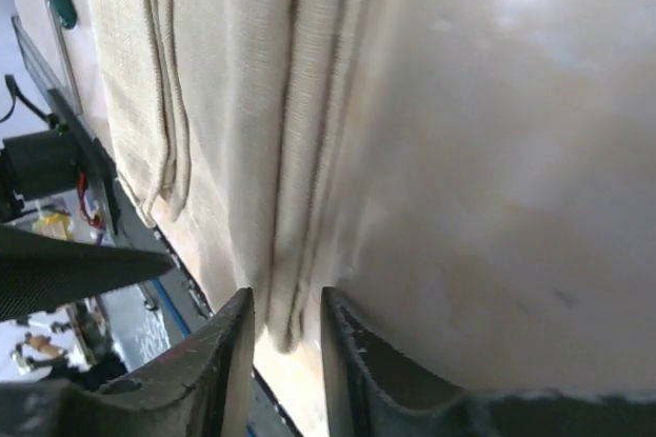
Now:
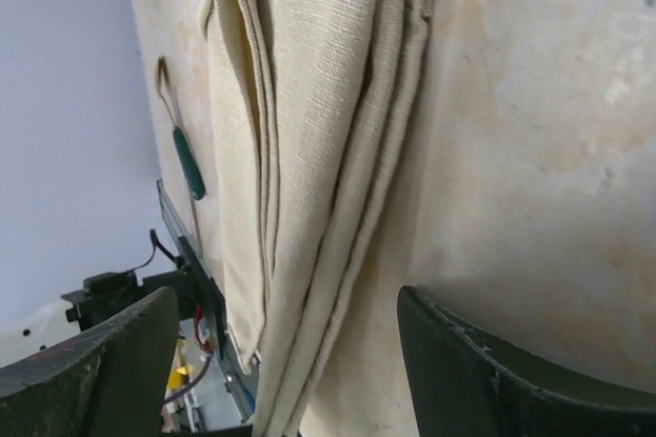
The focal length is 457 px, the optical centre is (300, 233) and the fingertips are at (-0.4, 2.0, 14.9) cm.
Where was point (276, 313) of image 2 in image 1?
[184, 135]
